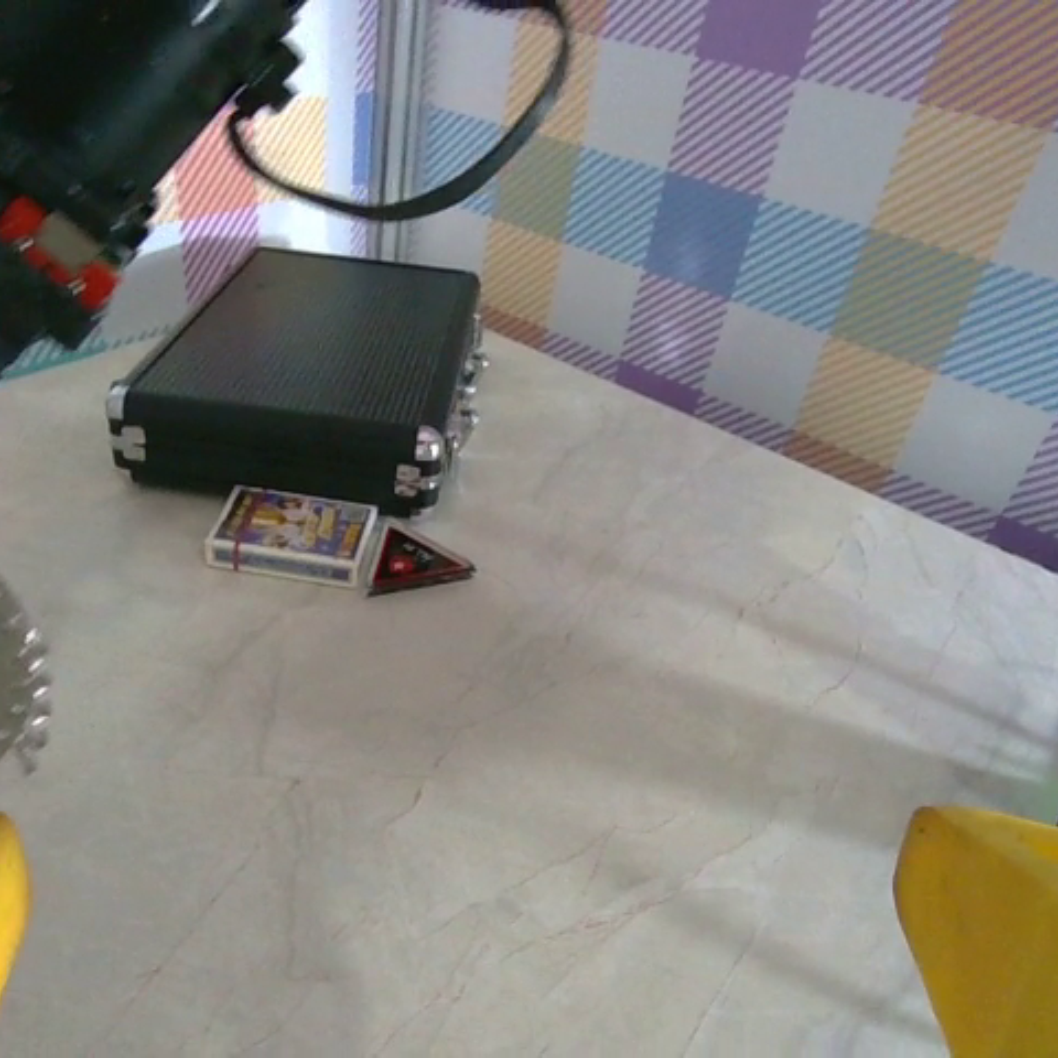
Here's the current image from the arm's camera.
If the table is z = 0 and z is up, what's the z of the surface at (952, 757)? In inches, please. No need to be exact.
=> 0
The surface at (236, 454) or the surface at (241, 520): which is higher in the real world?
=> surface at (236, 454)
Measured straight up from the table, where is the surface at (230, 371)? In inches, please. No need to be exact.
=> 3
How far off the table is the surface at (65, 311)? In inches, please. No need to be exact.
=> 10
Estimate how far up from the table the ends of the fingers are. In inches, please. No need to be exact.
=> 9
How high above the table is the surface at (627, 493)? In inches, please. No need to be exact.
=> 0
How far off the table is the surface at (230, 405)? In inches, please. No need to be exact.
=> 3
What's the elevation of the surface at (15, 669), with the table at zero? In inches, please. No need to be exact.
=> 6
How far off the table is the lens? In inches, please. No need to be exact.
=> 13
